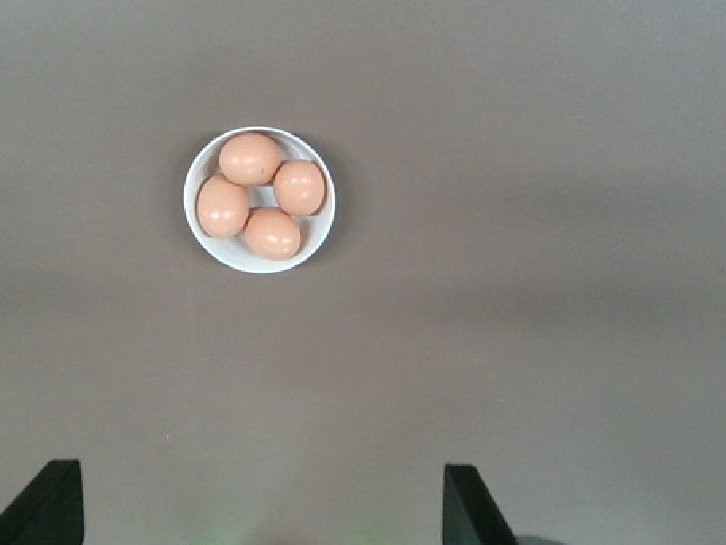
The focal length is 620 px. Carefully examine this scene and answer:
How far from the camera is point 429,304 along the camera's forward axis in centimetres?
57.3

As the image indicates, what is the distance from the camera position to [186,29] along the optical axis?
1.549 feet

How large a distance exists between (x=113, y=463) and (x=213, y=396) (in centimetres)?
13.5

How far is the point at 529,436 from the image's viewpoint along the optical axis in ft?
2.073

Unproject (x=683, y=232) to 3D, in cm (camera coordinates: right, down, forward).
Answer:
(28.1, -3.5, 56.4)

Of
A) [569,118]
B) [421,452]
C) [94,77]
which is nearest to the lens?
[94,77]

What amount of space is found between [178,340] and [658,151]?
1.494ft

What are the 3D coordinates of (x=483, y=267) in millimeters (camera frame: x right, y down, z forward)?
(107, -5, 564)

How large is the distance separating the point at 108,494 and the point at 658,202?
1.983 feet

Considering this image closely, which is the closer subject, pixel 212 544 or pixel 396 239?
pixel 396 239

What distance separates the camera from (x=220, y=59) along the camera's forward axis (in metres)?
0.482

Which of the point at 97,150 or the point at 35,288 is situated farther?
the point at 35,288

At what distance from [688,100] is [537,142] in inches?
4.92

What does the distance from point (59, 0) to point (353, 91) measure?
0.800ft

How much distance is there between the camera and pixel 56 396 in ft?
1.915

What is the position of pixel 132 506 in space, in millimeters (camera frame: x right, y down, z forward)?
(-244, 247, 636)

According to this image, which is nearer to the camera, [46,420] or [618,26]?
[618,26]

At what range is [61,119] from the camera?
49.0 centimetres

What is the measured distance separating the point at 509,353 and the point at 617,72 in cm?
26.3

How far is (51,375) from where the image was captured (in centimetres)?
57.6

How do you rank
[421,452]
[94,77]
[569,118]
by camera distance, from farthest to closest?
1. [421,452]
2. [569,118]
3. [94,77]

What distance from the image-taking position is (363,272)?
1.830 ft

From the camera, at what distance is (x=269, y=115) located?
0.501m
